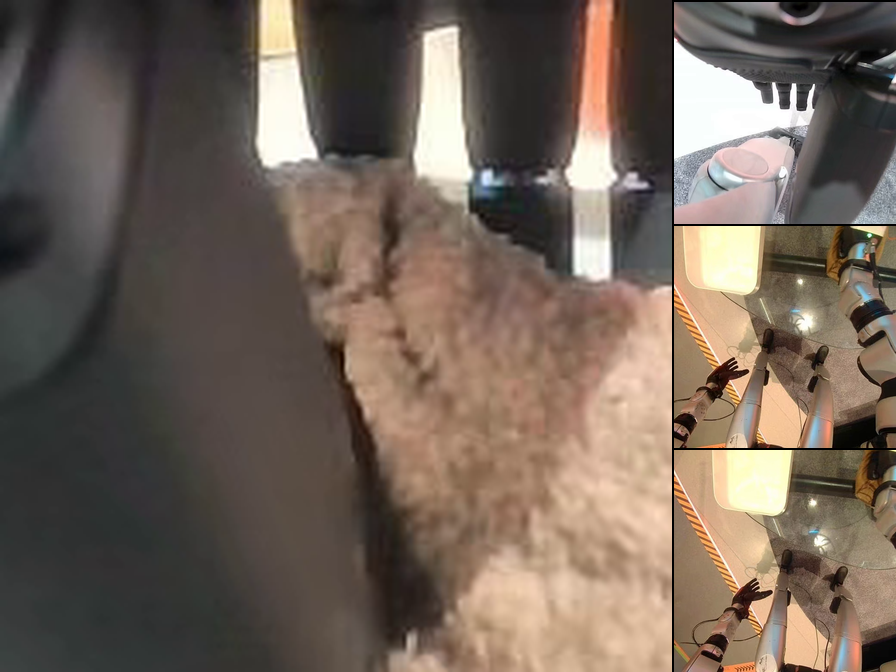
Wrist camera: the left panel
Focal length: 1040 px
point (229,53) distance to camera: 0.067 metres.
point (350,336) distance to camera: 0.093 metres.
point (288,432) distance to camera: 0.071 metres.
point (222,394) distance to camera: 0.064 metres.
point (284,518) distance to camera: 0.071 metres.
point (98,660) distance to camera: 0.069 metres.
